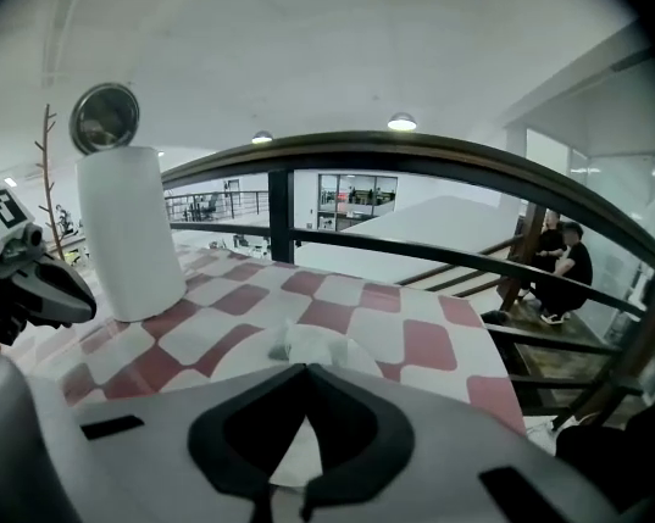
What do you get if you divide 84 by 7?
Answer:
Twelve
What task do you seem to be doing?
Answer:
I seem to be reaching toward a whitish item on a plate, perhaps to pick it up or set it down.
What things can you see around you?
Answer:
I can see a checkered tablecloth, a white cylinder, a white plate, a dark railing, ceiling lamps and some people near the stairs.
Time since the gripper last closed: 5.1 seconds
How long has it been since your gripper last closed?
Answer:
It has been 5.1 seconds since my gripper last closed.
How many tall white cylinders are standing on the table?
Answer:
There is one tall white cylinder on the table.
Between pixel x=272, y=228 and pixel x=204, y=326, what's the distance (inches)? Tell me briefly.
Answer:
Straight line: 13.6 inches.
pixel x=481, y=274 or the plate at x=233, y=360 nearer to camera
Tell me briefly.
Answer:
The plate at x=233, y=360 sits closer.
Please identify which of pixel x=204, y=326 and pixel x=201, y=289 is nearest the camera. Tell me briefly.
Answer:
It looks like pixel x=204, y=326 is nearer.
